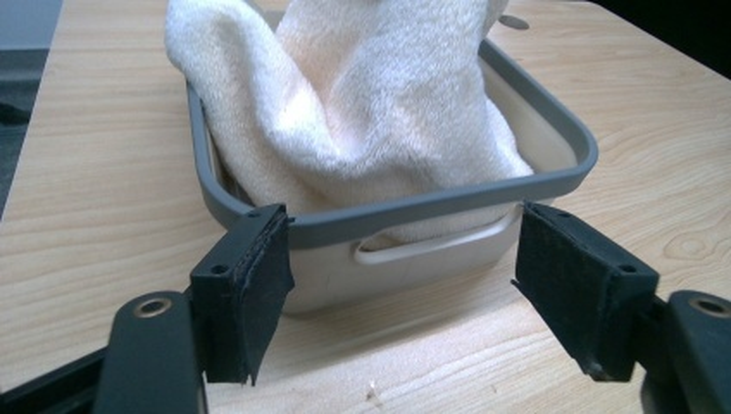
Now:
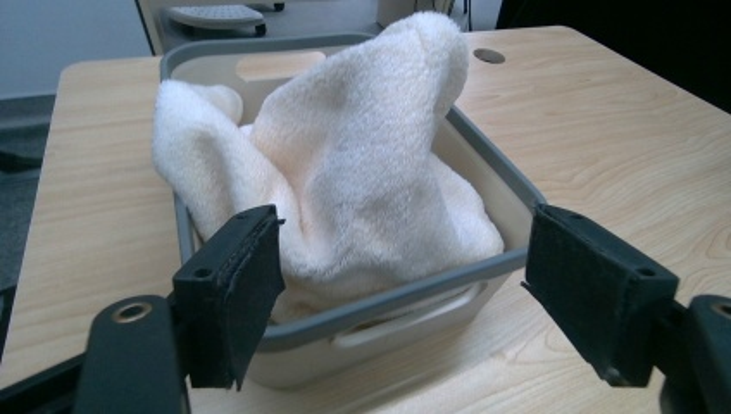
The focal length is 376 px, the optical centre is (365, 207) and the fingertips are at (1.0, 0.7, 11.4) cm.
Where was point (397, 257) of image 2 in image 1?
[436, 156]
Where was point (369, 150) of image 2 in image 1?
[415, 29]
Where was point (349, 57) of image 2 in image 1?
out of view
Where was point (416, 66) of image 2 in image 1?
out of view
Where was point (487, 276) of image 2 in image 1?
[529, 196]
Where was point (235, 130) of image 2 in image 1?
[259, 18]
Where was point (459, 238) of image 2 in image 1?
[499, 154]
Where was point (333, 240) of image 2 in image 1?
[367, 132]
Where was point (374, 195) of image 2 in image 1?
[418, 80]
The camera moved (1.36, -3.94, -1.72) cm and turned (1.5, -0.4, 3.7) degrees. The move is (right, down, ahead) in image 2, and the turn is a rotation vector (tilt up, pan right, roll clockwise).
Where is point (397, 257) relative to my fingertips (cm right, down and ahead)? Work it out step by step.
Match in image 1: (436, 156)
Lens distortion: small
With the camera's turn undone = (436, 156) rotated by (-1.5, 0.4, -3.7) degrees = (435, 161)
Disparity in y = 161 - 257 = -96 px
Pixels from centre = 161 - 207 = -46 px
Depth = (focal length * move down - pixels from centre * move ahead) / disparity = (376 * (-3.94) - (-46) * (-1.72)) / (-96) = (-1481.44 - 79.12) / (-96) = -1560.56 / (-96) = 16.3 cm
Right of the camera = (x - centre x) * depth / focal length = (397 - 365) * 16.3 / 376 = 1.4 cm
Down from the camera = (y - centre y) * depth / focal length = (257 - 207) * 16.3 / 376 = 2.2 cm
Offset = (right, down, depth) - fingertips = (1.4, 2.2, 16.3) - (1.0, 0.7, 11.4) = (0.4, 1.5, 4.9) cm
Is that point where the fingertips would close? no
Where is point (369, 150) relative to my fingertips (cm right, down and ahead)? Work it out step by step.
Match in image 1: (415, 29)
Lens distortion: small
With the camera's turn undone = (415, 29) rotated by (-1.5, 0.4, -3.7) degrees = (406, 38)
Disparity in y = 38 - 150 = -112 px
Pixels from centre = 38 - 207 = -169 px
Depth = (focal length * move down - pixels from centre * move ahead) / disparity = (376 * (-3.94) - (-169) * (-1.72)) / (-112) = (-1481.44 - 290.68) / (-112) = -1772.12 / (-112) = 15.8 cm
Right of the camera = (x - centre x) * depth / focal length = (369 - 365) * 15.8 / 376 = 0.2 cm
Down from the camera = (y - centre y) * depth / focal length = (150 - 207) * 15.8 / 376 = -2.4 cm
Offset = (right, down, depth) - fingertips = (0.2, -2.4, 15.8) - (1.0, 0.7, 11.4) = (-0.8, -3.1, 4.4) cm
Is that point where the fingertips would close? no
